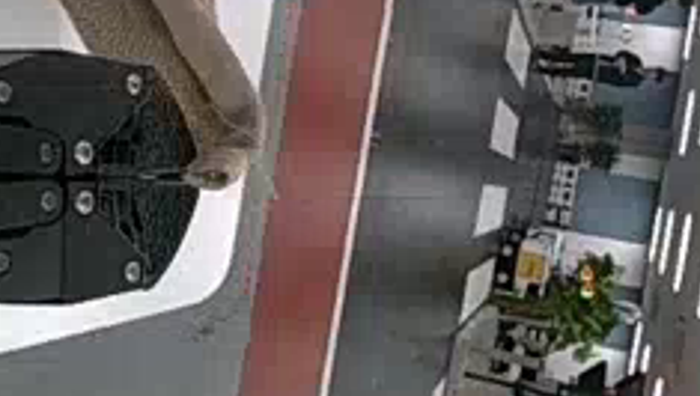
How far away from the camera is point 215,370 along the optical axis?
2231 millimetres

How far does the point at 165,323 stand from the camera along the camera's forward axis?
1913 mm

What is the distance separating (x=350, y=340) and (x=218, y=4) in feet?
10.322

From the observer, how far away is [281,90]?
2.293 m

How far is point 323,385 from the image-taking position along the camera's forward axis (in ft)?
10.630

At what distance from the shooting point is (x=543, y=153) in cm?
1165.6

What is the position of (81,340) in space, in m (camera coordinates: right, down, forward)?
(-0.627, 0.336, 1.605)

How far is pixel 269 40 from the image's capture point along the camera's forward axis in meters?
2.154

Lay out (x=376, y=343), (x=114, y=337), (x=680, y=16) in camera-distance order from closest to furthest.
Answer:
1. (x=114, y=337)
2. (x=376, y=343)
3. (x=680, y=16)

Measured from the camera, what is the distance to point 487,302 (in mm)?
8315

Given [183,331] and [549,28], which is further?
[549,28]

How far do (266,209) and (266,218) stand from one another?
34 mm

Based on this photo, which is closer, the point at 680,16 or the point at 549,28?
the point at 549,28

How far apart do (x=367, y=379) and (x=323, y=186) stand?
161.5 cm

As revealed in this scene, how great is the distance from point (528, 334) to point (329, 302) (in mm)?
6475

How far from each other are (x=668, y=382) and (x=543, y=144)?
4463 millimetres

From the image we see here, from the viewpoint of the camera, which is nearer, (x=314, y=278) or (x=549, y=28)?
(x=314, y=278)

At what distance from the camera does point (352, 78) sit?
2.904 meters

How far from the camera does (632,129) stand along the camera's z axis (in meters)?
12.615

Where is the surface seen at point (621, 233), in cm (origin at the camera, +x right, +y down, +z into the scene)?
(539.2, 71.5, 1241.4)

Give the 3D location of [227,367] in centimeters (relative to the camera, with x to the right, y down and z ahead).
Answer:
(-41.3, 58.2, 229.9)

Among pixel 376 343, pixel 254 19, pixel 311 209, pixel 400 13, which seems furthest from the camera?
pixel 376 343

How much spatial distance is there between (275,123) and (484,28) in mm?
3593
